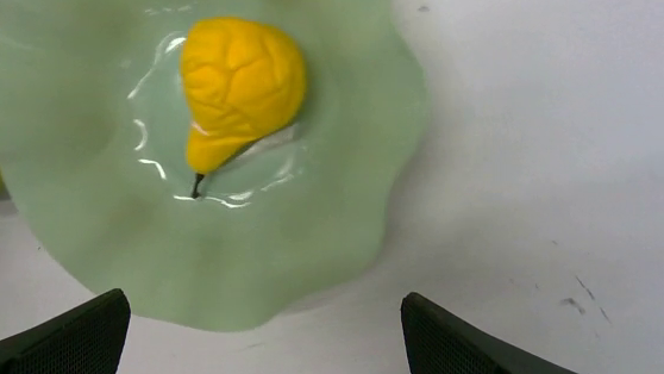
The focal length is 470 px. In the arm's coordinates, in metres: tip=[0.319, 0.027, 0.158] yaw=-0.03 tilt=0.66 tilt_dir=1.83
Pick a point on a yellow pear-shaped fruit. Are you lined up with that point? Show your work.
Yellow pear-shaped fruit: at (242, 80)
Spot straight below the gripper: (314, 230)
Gap right in the picture ≈ -0.030 m
Gap up in the picture ≈ 0.073 m
Picture right, in the arm's axes = (cos(yaw), sin(yaw)) = (cos(-0.03), sin(-0.03)) = (1.000, -0.030)
Picture up, in the arm's axes = (-sin(yaw), cos(yaw)) = (0.030, 1.000)
Move = gap right × picture right + gap up × picture up = -0.030 × (1.000, -0.030) + 0.073 × (0.030, 1.000) = (-0.028, 0.074) m
Goal = tip + move = (0.319, 0.027) + (-0.028, 0.074) = (0.291, 0.101) m
Length of the move = √((-0.028)² + 0.074²) = 0.079 m
Lined up (within 0.02 m)? 0.079 ≥ 0.02, so no
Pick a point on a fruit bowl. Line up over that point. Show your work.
Fruit bowl: at (57, 193)
Spot straight below the gripper: (314, 230)
Gap right in the picture ≈ -0.146 m
Gap up in the picture ≈ 0.015 m
Picture right, in the arm's axes = (cos(yaw), sin(yaw)) = (cos(-0.03), sin(-0.03)) = (1.000, -0.030)
Picture up, in the arm's axes = (-sin(yaw), cos(yaw)) = (0.030, 1.000)
Move = gap right × picture right + gap up × picture up = -0.146 × (1.000, -0.030) + 0.015 × (0.030, 1.000) = (-0.146, 0.019) m
Goal = tip + move = (0.319, 0.027) + (-0.146, 0.019) = (0.173, 0.046) m
Length of the move = √((-0.146)² + 0.019²) = 0.147 m
Lined up before the move (within 0.02 m)? 0.147 ≥ 0.02, so no
